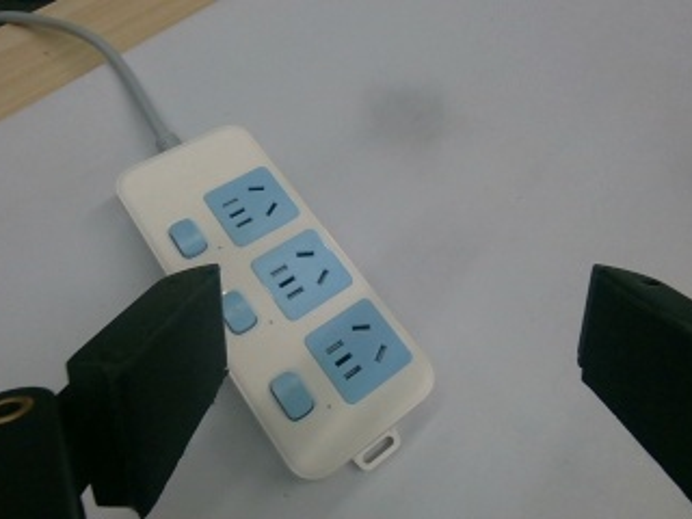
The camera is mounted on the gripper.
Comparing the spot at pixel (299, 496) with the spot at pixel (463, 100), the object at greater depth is the spot at pixel (463, 100).
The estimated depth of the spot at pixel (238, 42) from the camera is thirty-one centimetres.
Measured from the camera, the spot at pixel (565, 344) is twenty-four centimetres away.
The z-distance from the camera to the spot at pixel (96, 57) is thirty-one centimetres.
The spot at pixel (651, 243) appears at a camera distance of twenty-seven centimetres.
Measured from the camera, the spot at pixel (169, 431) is eight centimetres away.
